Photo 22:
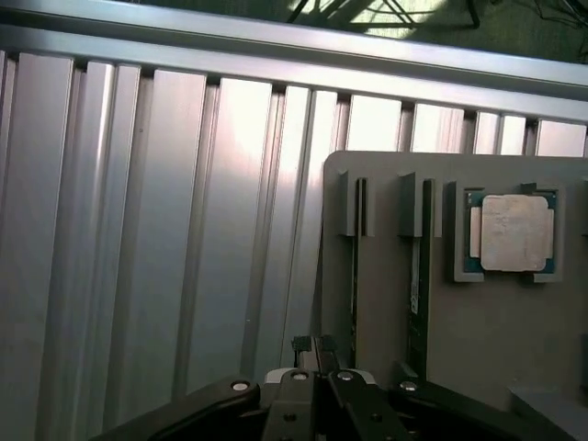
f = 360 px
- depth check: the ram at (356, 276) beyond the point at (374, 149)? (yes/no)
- no
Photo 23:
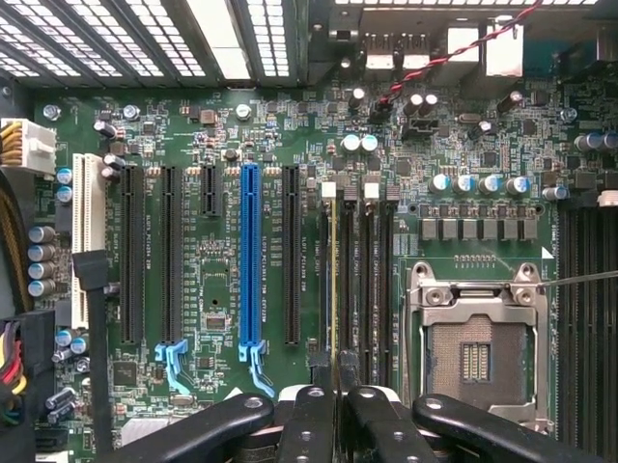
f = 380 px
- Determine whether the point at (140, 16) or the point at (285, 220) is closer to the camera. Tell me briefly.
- Going with the point at (140, 16).
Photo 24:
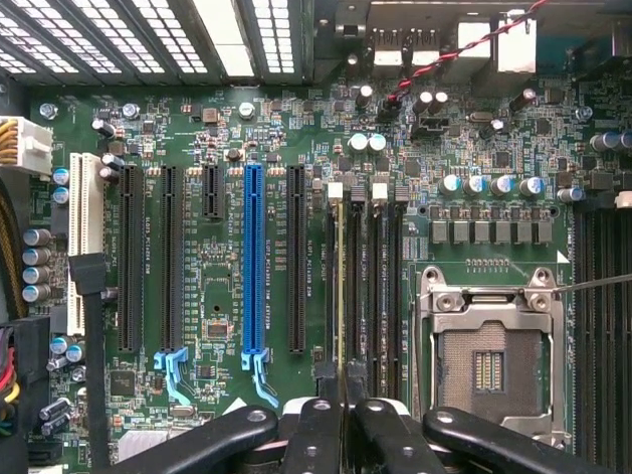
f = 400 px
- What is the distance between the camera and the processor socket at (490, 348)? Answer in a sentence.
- That's 0.194m.
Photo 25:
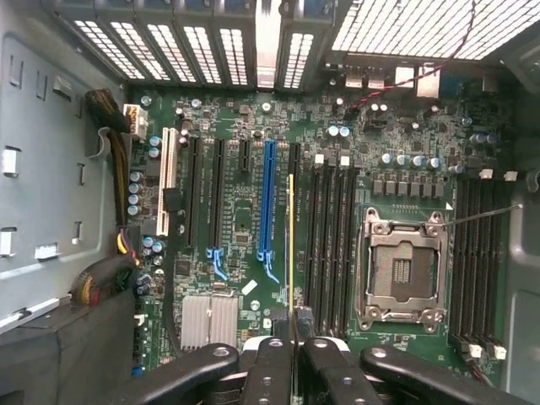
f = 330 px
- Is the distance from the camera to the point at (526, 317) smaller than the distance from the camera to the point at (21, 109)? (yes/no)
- no
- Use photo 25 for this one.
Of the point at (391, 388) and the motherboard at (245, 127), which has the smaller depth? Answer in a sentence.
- The point at (391, 388) is closest.
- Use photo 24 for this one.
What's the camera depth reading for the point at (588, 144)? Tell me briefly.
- Estimated at 0.202m.
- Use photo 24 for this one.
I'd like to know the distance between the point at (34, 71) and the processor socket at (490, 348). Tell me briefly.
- About 0.256m apart.
